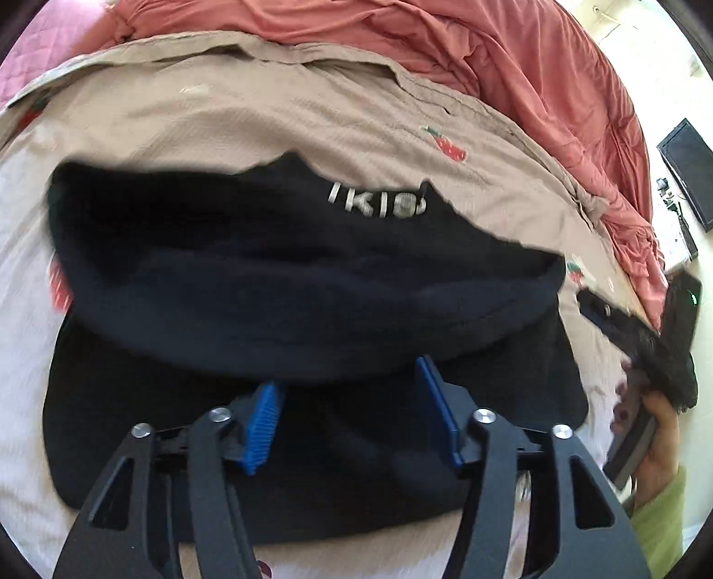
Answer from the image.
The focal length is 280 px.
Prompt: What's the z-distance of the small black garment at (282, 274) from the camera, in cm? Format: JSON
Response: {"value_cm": 13.5}

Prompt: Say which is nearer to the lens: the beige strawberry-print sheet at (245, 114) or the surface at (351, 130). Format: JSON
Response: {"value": "beige strawberry-print sheet at (245, 114)"}

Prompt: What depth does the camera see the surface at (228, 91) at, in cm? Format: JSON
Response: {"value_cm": 22.0}

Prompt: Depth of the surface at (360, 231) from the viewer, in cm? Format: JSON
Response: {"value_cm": 18.9}

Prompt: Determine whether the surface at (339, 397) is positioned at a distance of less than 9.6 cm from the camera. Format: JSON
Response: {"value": false}

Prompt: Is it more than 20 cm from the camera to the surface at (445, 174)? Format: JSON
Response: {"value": true}

